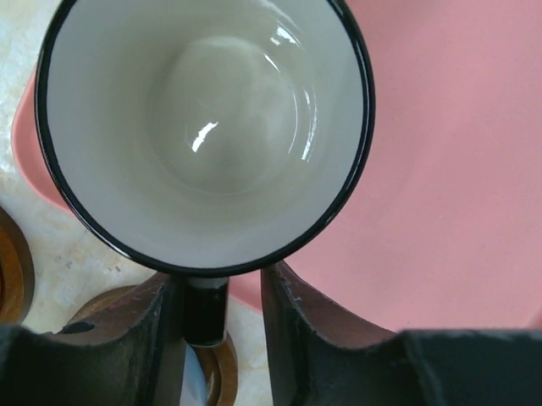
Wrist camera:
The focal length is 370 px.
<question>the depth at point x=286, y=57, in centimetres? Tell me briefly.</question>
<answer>Point x=286, y=57 lies at roughly 11.3 cm from the camera.</answer>
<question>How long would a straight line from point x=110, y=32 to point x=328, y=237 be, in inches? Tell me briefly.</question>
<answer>The vector from point x=110, y=32 to point x=328, y=237 has a length of 5.7 in.</answer>
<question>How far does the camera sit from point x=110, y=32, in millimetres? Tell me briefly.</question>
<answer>The camera sees point x=110, y=32 at a depth of 99 mm.</answer>
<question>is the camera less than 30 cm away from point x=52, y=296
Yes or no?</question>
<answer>yes</answer>
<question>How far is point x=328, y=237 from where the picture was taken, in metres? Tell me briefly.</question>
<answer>Seen from the camera, point x=328, y=237 lies at a depth of 0.204 m.</answer>
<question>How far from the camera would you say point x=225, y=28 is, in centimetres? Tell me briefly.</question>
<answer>The distance between the lens and point x=225, y=28 is 11.2 cm.</answer>
